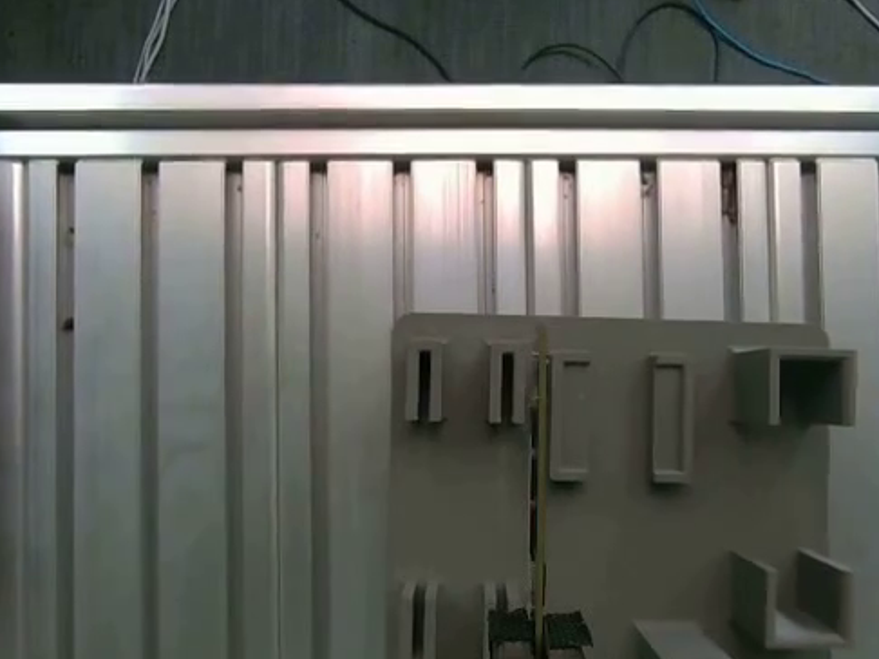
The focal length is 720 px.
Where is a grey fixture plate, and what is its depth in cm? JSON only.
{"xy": [666, 486], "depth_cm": 33.6}
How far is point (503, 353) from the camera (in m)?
0.320
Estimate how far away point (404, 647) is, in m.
0.309
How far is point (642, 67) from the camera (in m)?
1.213
